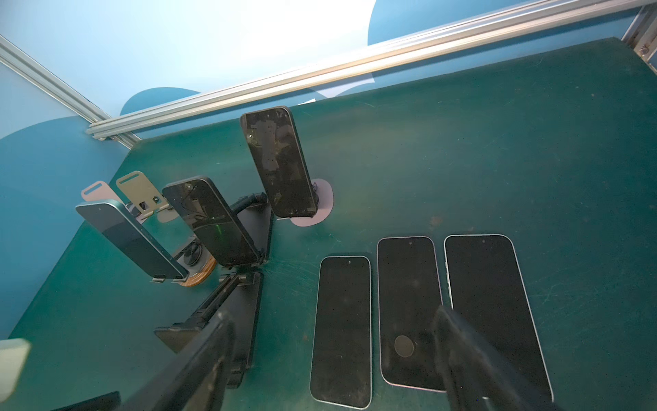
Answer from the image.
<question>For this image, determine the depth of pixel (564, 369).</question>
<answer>Somewhere near 210 mm.</answer>
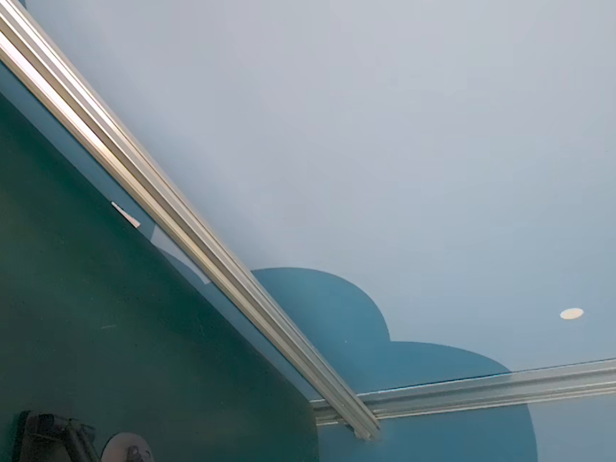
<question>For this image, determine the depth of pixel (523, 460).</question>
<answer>Somewhere near 836 mm.</answer>
